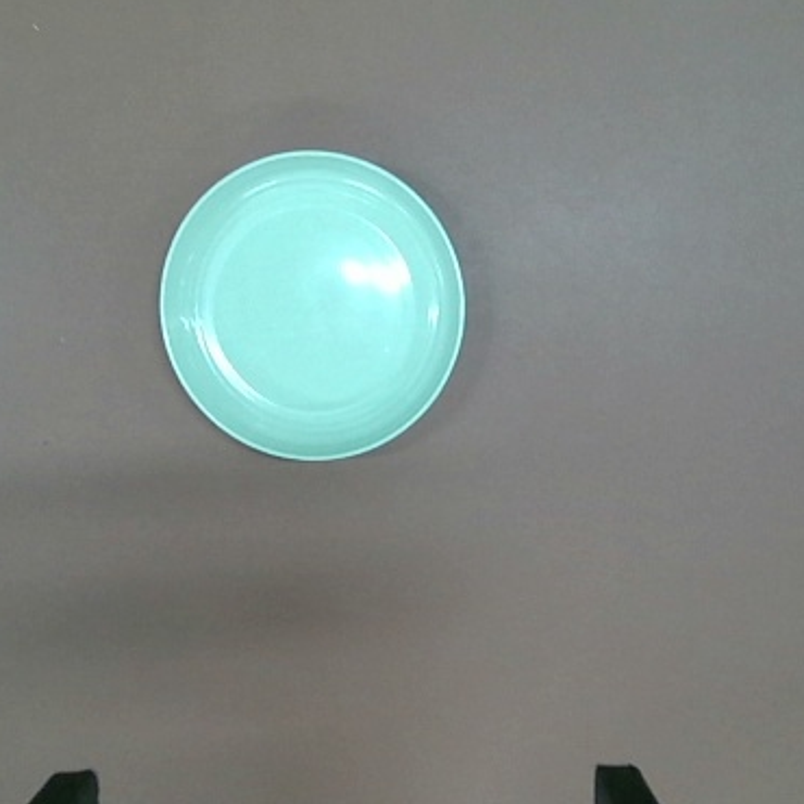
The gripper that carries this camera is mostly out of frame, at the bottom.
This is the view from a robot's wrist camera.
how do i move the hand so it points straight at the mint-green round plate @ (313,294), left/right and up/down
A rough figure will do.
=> 4 centimetres to the left and 13 centimetres up
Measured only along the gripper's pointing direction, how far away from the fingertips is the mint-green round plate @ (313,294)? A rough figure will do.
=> about 42 centimetres
